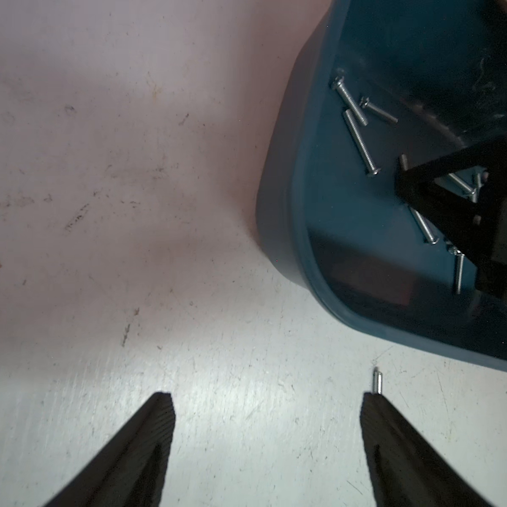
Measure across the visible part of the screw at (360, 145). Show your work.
True span ≈ 4.3 cm
Edges: (344, 111), (375, 174)
Span in pixels = √((375 - 344)² + (174 - 111)²) = 70 px
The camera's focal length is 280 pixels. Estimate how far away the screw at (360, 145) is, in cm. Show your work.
Distance from the camera = focal length · true span / span in pixels = 280 · 4.3 / 70 = 17.2 cm
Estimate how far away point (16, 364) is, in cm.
11.9
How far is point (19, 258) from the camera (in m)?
0.118
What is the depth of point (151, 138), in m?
0.137
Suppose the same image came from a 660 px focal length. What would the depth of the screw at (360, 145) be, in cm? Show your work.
Distance from the camera = focal length · true span / span in pixels = 660 · 4.3 / 70 = 40.5 cm
